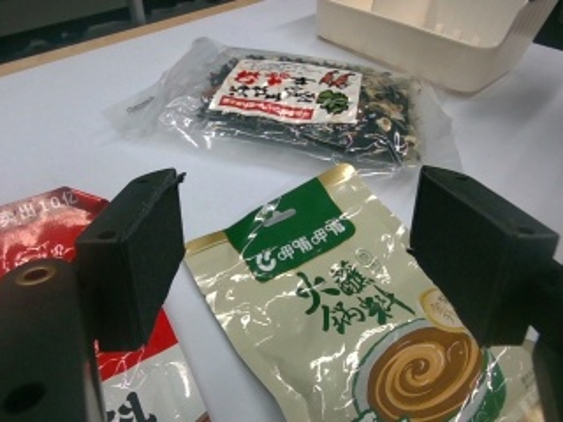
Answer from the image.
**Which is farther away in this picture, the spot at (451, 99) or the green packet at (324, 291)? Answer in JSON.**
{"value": "spot at (451, 99)"}

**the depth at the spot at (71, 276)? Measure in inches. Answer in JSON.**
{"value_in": 2.8}

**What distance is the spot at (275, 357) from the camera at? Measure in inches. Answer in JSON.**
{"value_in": 7.4}

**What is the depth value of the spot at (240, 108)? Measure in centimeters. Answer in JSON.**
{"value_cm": 31.5}

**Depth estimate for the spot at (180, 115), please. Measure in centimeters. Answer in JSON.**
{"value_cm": 31.3}

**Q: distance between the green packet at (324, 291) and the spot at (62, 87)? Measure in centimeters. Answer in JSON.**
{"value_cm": 32.3}

